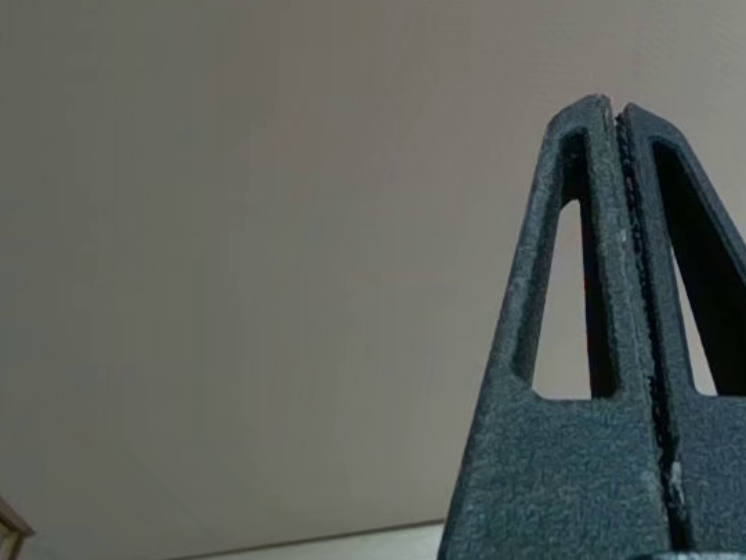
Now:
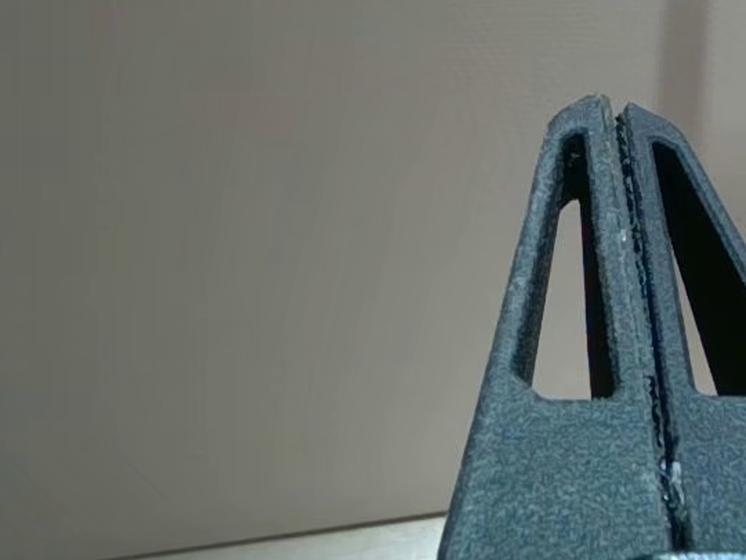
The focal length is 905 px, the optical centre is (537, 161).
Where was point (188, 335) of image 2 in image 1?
[348, 319]
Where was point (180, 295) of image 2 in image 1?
[347, 278]
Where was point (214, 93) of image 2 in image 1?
[416, 70]
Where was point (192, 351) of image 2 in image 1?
[350, 336]
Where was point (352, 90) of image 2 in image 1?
[552, 67]
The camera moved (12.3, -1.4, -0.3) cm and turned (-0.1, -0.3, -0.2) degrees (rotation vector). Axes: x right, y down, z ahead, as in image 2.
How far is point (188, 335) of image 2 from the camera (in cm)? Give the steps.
Match in image 1: (348, 319)
Lens distortion: small
With the camera's turn undone = (348, 319) rotated by (0.1, 0.3, 0.2) degrees = (352, 317)
Disparity in x = 352 - 188 = 164 px
Pixels from centre = 352 - 537 = -185 px
Depth = (focal length * move right - pixels from centre * move ahead) / disparity = (905 * 12.3 - (-185) * (-0.3)) / 164 = (11131.5 - 55.5) / 164 = 11076 / 164 = 67.5 cm
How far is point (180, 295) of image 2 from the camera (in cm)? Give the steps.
Match in image 1: (347, 278)
Lens distortion: small
With the camera's turn undone = (347, 278) rotated by (0.1, 0.3, 0.2) degrees = (352, 276)
Disparity in x = 352 - 180 = 172 px
Pixels from centre = 352 - 537 = -185 px
Depth = (focal length * move right - pixels from centre * move ahead) / disparity = (905 * 12.3 - (-185) * (-0.3)) / 172 = (11131.5 - 55.5) / 172 = 11076 / 172 = 64.4 cm
